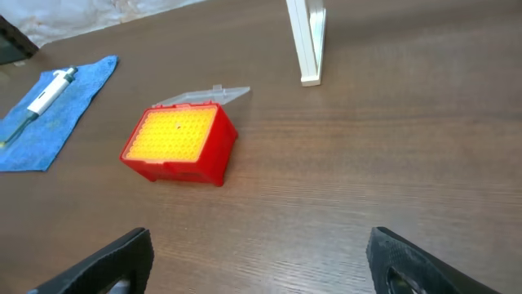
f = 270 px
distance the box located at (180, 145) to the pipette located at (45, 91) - 54.2 cm
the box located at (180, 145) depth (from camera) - 31.2 cm
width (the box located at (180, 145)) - 13.9 cm
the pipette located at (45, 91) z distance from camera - 63.1 cm
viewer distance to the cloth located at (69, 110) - 58.0 cm
